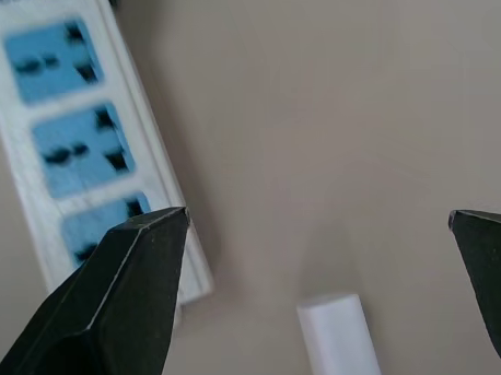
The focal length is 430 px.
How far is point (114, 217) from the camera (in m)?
0.175
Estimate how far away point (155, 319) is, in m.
0.079
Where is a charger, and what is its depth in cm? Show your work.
Location: (342, 350)
Edges: (311, 365), (373, 346)
Span in pixels = sqrt((373 - 311)**2 + (365 - 346)**2) = 65 px
Physical span ~ 2.7 cm
Distance = focal length * physical span / span in pixels = 430 * 2.7 / 65 = 17.9 cm
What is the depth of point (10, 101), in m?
0.177
